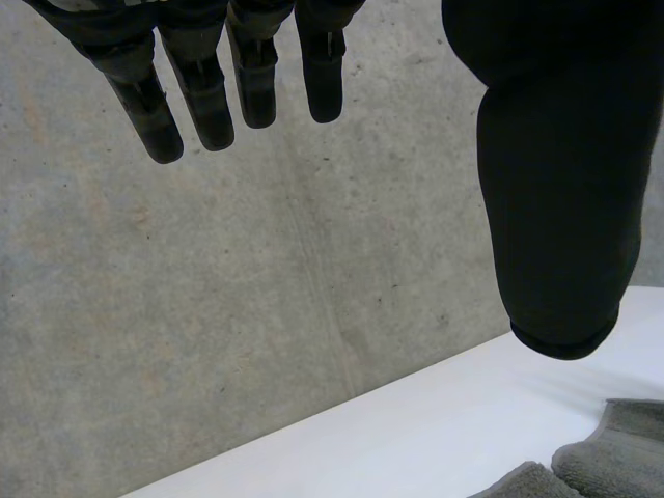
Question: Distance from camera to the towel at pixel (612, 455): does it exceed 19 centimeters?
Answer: yes

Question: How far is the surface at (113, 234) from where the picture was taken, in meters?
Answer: 0.632

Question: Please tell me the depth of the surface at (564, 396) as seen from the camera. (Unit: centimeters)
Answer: 54.4

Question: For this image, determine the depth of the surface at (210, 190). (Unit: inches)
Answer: 26.5

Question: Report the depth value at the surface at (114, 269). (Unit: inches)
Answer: 24.9

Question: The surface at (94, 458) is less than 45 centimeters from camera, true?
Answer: no

